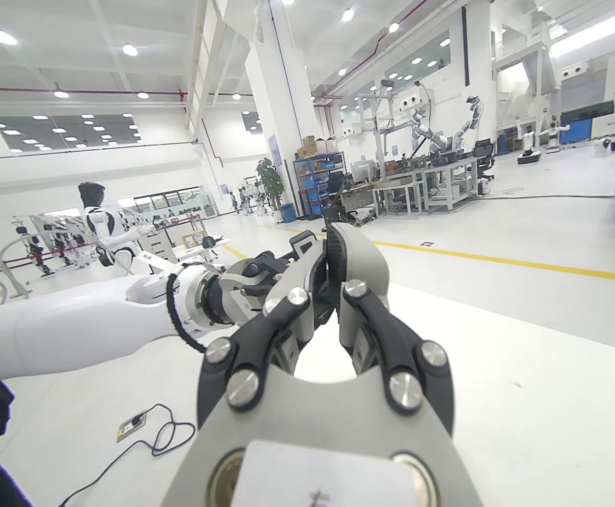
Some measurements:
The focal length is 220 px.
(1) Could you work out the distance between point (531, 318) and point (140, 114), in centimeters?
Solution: 944.3
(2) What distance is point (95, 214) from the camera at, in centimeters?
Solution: 204.6
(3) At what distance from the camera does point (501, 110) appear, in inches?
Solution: 211.8
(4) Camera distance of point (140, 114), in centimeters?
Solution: 636.7
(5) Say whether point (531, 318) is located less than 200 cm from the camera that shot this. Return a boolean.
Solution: True
